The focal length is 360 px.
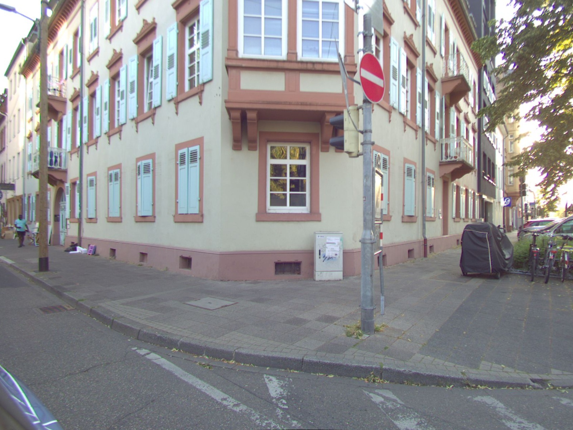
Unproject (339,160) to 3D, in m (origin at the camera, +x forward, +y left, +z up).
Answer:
(8.14, -1.23, 1.21)

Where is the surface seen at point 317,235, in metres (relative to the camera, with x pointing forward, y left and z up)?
(7.87, -0.69, -0.43)

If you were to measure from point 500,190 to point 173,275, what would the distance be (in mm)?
33039

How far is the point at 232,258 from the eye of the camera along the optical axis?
7939 millimetres

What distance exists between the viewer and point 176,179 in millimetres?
9521

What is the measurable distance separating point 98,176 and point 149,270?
20.1 ft

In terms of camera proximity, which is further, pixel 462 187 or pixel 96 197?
pixel 462 187

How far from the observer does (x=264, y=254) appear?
7957mm

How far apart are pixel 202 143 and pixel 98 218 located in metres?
7.93

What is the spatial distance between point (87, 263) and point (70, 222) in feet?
21.1

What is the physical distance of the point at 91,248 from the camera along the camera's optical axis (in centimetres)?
1459

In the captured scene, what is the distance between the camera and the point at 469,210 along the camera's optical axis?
19938 mm

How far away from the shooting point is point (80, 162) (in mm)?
16236

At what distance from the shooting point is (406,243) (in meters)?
11.0

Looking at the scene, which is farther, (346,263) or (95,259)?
(95,259)

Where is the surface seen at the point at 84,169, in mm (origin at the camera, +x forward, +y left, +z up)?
(15574, 8512, 1883)

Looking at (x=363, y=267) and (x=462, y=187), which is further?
(x=462, y=187)

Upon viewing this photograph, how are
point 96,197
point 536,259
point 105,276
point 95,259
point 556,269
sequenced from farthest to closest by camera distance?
point 96,197
point 95,259
point 105,276
point 536,259
point 556,269

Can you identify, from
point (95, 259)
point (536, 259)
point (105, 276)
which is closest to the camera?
point (536, 259)

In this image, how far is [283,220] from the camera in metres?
8.04

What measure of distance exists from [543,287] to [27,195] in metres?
30.0

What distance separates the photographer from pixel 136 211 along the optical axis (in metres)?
11.5

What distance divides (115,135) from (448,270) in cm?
1172
